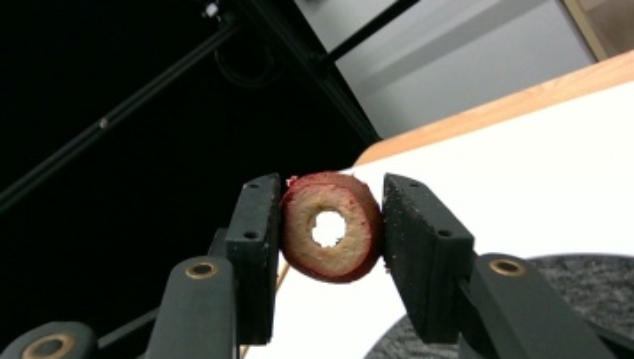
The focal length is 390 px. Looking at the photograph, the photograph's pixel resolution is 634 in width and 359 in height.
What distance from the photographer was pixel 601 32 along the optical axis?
1256 millimetres

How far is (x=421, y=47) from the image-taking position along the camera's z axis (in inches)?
60.00

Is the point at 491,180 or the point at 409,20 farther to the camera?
the point at 409,20

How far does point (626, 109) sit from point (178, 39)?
1.331m

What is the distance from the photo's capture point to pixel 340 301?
34.0 centimetres

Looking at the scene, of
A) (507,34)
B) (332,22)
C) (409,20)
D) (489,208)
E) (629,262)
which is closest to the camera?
(629,262)

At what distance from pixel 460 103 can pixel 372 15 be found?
0.500 meters

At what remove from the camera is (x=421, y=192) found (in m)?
0.090

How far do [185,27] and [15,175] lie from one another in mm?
722

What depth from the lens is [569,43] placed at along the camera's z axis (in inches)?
50.36

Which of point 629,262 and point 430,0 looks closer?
point 629,262

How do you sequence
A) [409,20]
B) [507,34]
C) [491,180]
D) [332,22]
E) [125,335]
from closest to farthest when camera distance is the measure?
[125,335]
[491,180]
[507,34]
[409,20]
[332,22]

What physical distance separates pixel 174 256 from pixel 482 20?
131.1cm

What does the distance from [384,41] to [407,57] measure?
0.377 ft

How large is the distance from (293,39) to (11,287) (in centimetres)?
117.0

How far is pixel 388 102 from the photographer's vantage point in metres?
1.749

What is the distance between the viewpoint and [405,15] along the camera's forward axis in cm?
148.3

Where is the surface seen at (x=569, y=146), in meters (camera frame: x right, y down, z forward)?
(0.187, -0.024, 0.294)

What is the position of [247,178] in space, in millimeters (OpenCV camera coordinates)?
(-256, -3, 1409)

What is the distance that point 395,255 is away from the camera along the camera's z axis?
0.091m

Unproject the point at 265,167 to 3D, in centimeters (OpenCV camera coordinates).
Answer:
(-19.6, -4.3, 145.6)

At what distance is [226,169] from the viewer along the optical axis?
1365mm

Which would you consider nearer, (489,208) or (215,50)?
(489,208)
